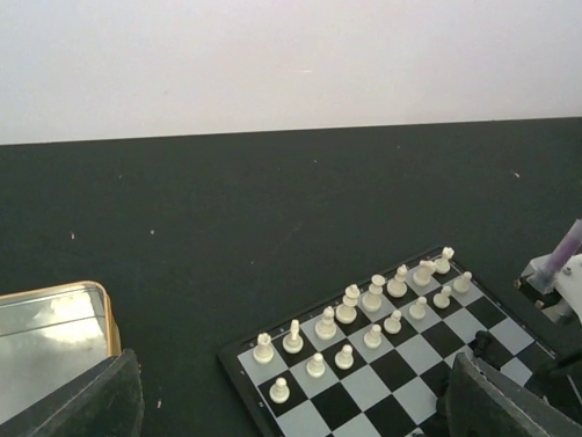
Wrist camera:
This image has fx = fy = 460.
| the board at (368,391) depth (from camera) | 37.8 centimetres |
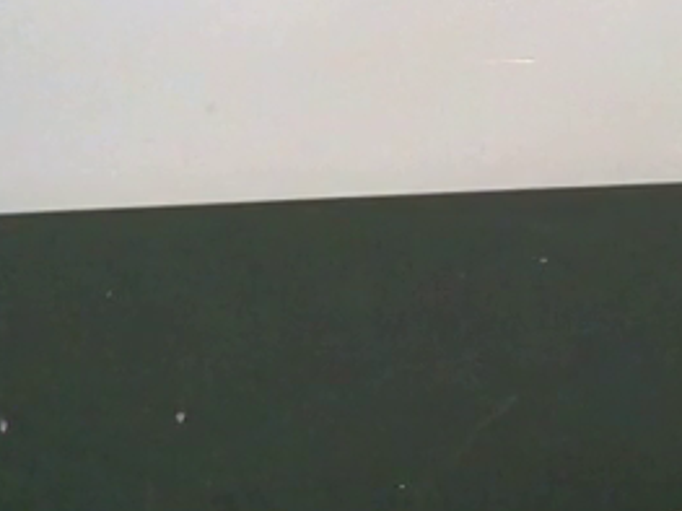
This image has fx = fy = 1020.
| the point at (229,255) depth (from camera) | 64.5 centimetres |
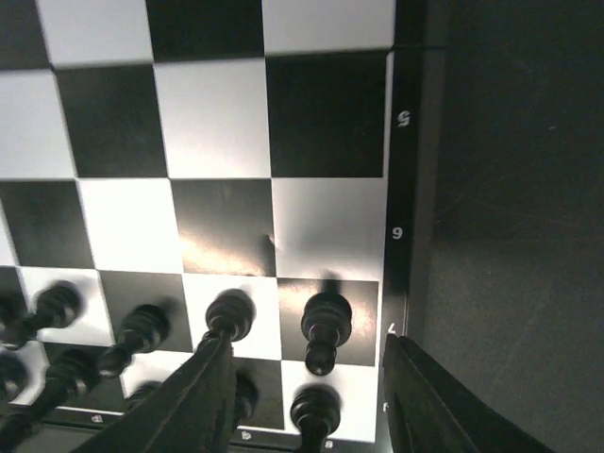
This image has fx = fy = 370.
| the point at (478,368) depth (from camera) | 13.4 centimetres |
